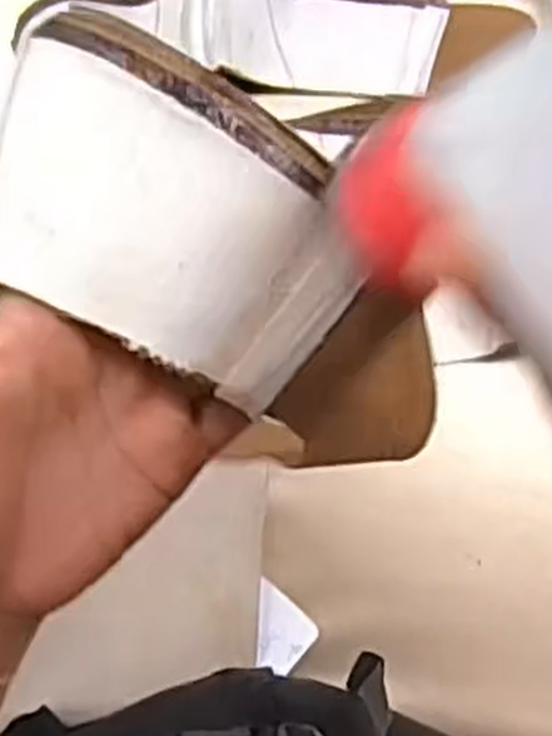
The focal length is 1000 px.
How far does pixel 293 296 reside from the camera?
28.9 cm

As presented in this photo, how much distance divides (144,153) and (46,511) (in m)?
0.10

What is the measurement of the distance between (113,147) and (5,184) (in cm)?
3.1

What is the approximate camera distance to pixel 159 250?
27.5cm

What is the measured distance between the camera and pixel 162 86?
0.28m

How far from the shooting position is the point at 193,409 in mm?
293

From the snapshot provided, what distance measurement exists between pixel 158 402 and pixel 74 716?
0.40m

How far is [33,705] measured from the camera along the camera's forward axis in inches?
23.89

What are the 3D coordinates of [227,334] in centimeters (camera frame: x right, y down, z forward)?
(-1.4, -0.9, 28.1)

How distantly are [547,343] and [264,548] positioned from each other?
0.49 meters

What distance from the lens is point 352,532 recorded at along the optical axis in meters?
0.65

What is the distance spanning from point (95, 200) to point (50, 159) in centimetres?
1.7

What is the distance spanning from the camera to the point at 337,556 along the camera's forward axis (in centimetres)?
65.1

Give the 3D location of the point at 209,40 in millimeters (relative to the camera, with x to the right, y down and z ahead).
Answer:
(-44, -213, 661)

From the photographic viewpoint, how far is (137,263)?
0.27m

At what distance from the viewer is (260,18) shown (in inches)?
26.53

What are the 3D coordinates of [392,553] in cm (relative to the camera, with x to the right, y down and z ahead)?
(7.5, 12.2, 65.5)

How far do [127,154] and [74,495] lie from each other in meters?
0.10
